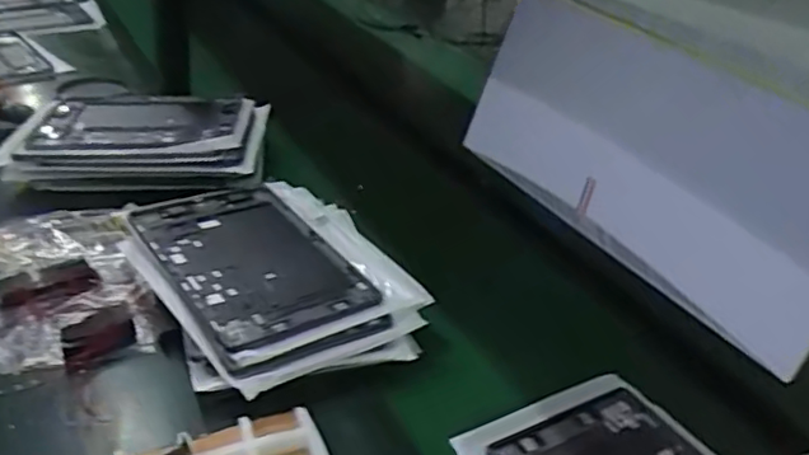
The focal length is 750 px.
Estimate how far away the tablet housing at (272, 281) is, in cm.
77.8
